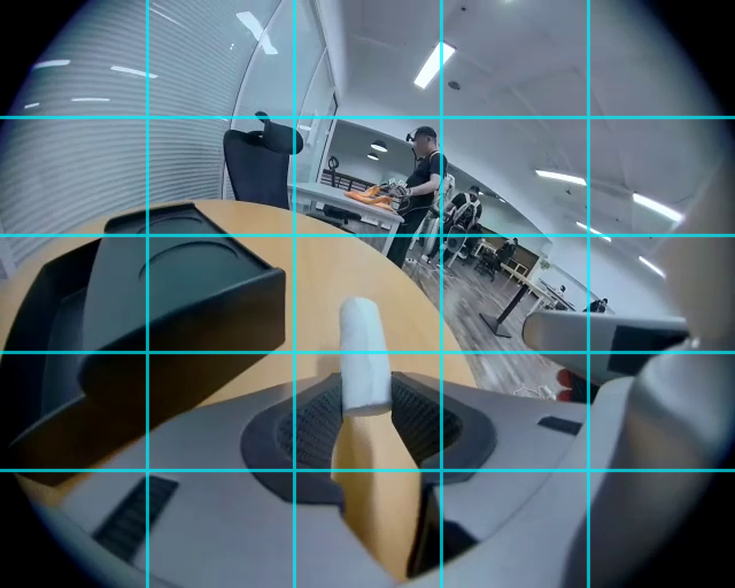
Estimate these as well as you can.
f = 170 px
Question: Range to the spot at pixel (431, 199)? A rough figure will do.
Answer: Estimated at 1.3 m.

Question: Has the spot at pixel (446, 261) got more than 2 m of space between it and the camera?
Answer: yes

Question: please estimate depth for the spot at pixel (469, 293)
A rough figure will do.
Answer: 2.5 m, roughly.

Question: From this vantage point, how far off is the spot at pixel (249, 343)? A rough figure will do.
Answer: Roughly 0.1 m from the viewpoint.

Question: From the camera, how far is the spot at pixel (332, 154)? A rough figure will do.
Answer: 3.7 m, roughly.

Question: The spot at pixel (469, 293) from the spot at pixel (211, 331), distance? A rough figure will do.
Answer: Best guess: 3.0 m.

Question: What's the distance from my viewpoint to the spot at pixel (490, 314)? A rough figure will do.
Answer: The camera is 2.2 m from the spot at pixel (490, 314).

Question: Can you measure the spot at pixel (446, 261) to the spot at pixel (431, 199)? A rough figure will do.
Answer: The distance is about 2.3 m.

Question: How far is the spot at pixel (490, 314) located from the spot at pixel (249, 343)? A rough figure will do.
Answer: Looks like 2.8 m.

